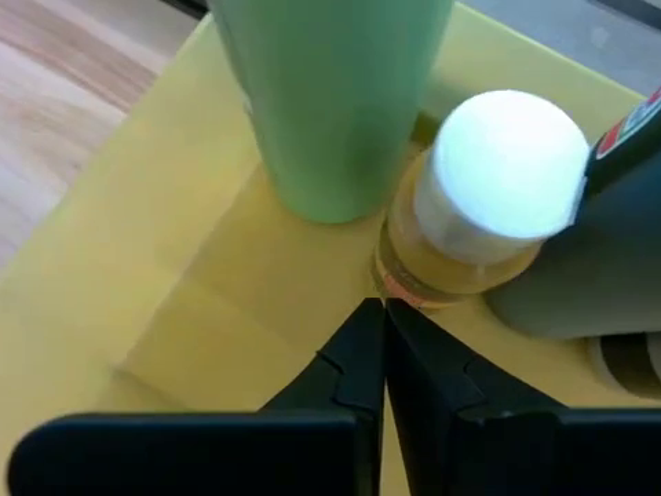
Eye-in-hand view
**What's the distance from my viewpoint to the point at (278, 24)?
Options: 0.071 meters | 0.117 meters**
0.071 meters

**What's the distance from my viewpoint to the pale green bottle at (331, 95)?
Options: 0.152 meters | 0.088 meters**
0.088 meters

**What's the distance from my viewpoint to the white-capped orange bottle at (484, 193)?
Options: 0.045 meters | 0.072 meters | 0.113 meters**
0.072 meters

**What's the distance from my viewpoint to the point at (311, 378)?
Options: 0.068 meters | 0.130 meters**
0.068 meters

